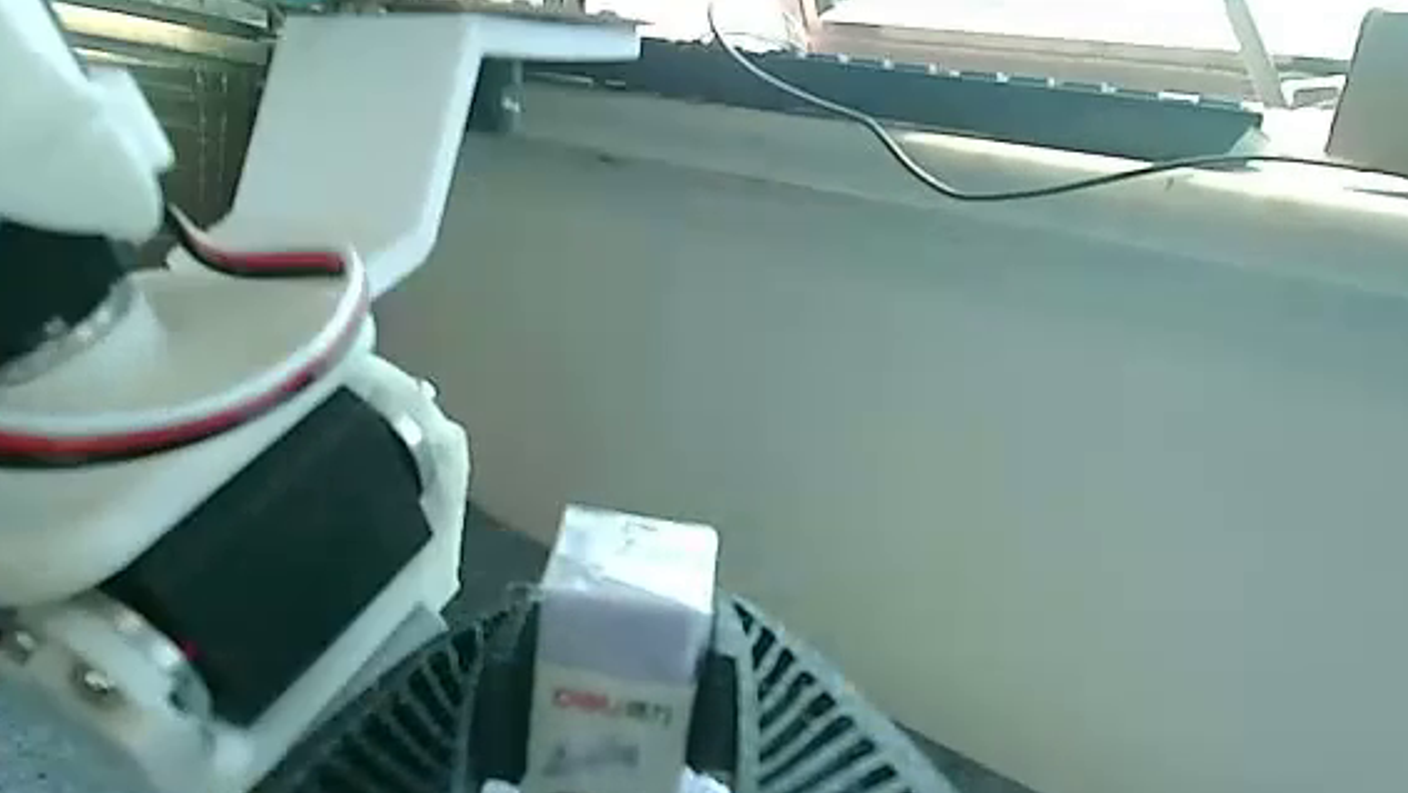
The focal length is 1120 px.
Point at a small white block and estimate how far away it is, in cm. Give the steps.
Position in the image: (606, 774)
Edges: (525, 756), (684, 774)
Span in the image = √((684 − 525)² + (774 − 756)²) = 160 px
Physical span ≈ 1.7 cm
Distance from the camera = focal length × physical span / span in the image = 1120 × 1.7 / 160 = 11.9 cm
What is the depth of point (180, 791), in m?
0.11
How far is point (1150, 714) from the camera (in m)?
0.45
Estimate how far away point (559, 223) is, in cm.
62.6
